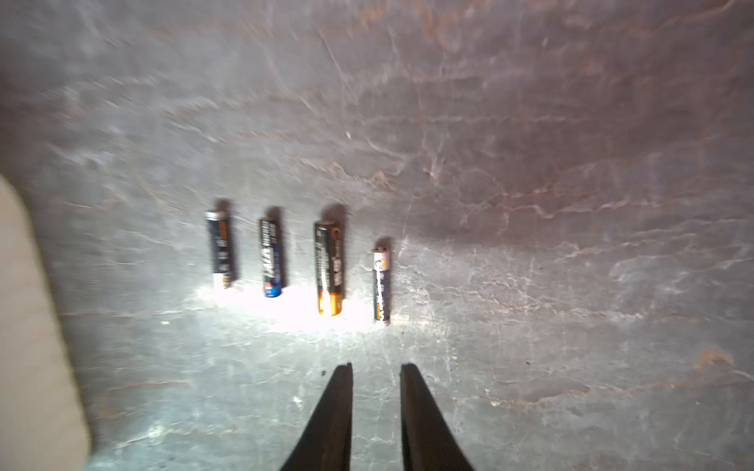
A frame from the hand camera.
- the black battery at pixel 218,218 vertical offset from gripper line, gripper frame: 3.0 cm up.
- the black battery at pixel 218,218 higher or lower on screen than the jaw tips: Higher.
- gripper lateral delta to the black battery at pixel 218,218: 8.4 cm left.
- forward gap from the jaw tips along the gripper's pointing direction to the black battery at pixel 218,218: 6.7 cm.
